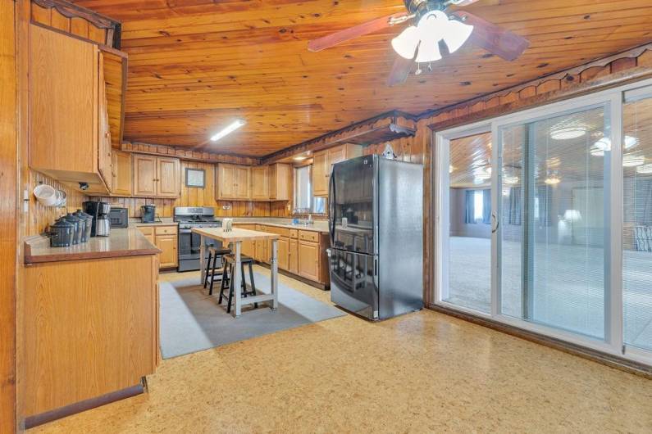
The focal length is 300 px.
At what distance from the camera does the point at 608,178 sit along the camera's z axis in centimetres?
225

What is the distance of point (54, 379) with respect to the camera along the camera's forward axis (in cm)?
160

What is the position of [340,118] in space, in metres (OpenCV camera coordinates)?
(0.19, -1.25, 3.75)

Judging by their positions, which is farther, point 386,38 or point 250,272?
point 250,272

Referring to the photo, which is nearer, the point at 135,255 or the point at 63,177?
the point at 135,255

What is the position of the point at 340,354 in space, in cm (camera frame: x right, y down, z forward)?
(12, 109, 234)

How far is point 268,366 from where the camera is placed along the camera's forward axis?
7.07 feet

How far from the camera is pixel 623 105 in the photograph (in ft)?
7.22

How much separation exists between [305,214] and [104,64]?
3.99m

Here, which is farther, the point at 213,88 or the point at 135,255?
the point at 213,88

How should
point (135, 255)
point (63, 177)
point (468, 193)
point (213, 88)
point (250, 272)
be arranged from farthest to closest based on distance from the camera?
point (468, 193) → point (250, 272) → point (213, 88) → point (63, 177) → point (135, 255)

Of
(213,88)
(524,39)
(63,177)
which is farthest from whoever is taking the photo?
(213,88)

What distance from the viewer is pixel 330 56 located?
2229mm

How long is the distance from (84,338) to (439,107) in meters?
3.64

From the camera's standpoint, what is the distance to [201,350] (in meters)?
2.39

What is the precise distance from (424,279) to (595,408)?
6.11 ft

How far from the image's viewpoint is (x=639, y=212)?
7.06 ft

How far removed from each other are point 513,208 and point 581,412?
1703 millimetres

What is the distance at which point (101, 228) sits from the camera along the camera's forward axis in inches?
103

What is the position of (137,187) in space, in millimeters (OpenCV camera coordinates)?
(-3288, -508, 5152)

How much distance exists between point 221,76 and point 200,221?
3651 mm

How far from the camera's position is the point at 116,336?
69.0 inches

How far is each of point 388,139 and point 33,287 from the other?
374 cm
